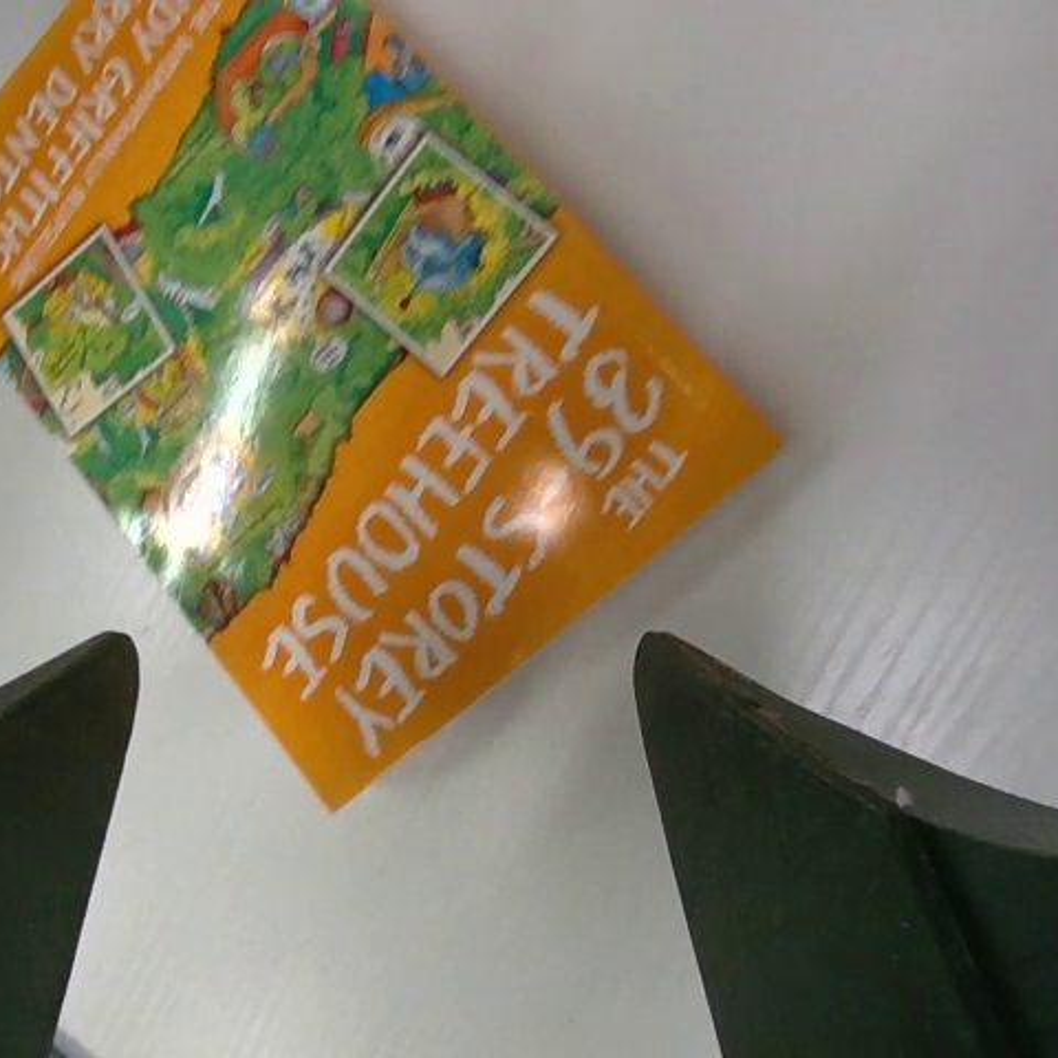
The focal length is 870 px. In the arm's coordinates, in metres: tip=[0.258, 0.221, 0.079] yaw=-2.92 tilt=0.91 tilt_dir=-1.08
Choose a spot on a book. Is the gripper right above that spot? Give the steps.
Book: at (378, 408)
Where the gripper would land: (449, 627)
Offset right in the image ≈ -0.016 m
Offset up in the image ≈ 0.049 m
Image right, in the arm's axes = (cos(yaw), sin(yaw)) = (cos(-2.92), sin(-2.92)) = (-0.976, -0.220)
Image up, in the arm's axes = (-sin(yaw), cos(yaw)) = (0.220, -0.976)
Move = offset right × image right + offset up × image up = -0.016 × (-0.976, -0.220) + 0.049 × (0.220, -0.976) = (0.026, -0.044) m
Target = tip + move = (0.258, 0.221) + (0.026, -0.044) = (0.284, 0.177) m
Length of the move = √(0.026² + (-0.044)²) = 0.051 m
Lined up (within 0.02 m)? 0.051 ≥ 0.02, so no
